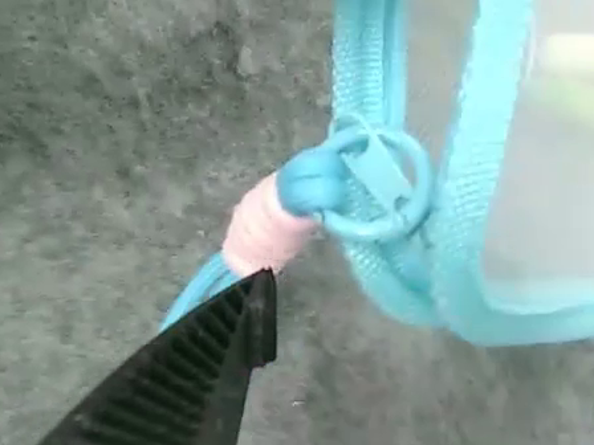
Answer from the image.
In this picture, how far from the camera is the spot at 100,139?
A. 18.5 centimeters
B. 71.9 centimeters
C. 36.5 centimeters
A. 18.5 centimeters

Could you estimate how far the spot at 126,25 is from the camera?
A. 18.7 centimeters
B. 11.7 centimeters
A. 18.7 centimeters

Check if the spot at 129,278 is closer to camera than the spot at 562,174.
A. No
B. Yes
B. Yes

